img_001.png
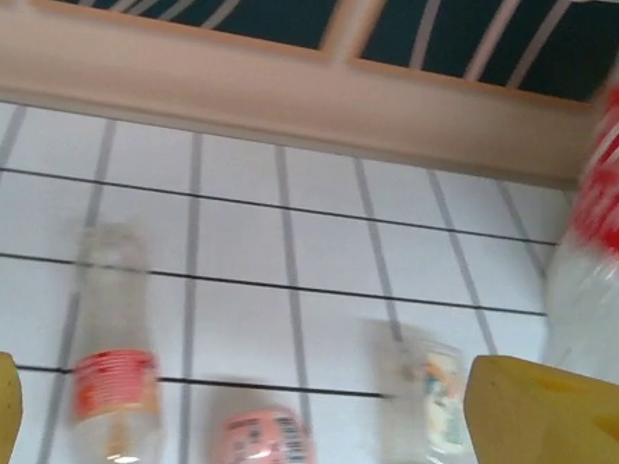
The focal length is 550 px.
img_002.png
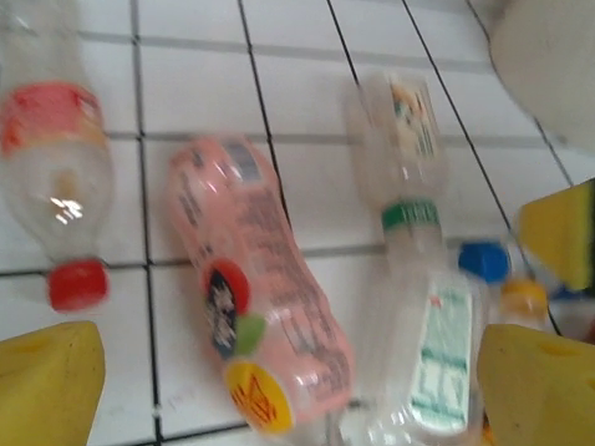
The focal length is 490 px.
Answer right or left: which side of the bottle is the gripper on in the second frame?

Right

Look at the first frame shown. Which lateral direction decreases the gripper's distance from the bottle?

Left

